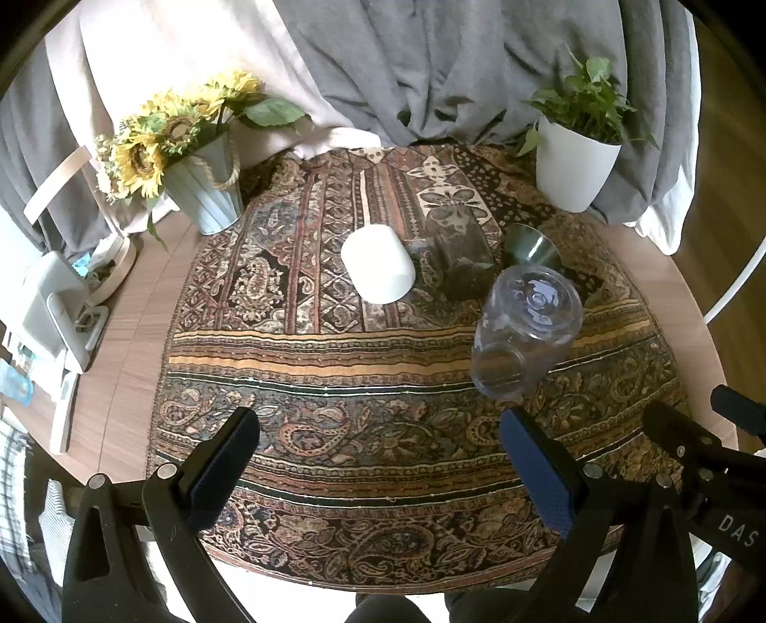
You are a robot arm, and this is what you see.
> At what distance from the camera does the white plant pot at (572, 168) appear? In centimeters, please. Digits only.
32
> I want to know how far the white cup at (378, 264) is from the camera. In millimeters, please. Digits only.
281
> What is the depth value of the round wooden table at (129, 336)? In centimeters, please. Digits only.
34
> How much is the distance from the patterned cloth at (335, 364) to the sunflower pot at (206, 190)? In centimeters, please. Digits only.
34
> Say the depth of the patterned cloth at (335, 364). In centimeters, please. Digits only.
29
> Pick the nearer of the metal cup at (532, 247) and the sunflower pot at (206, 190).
metal cup
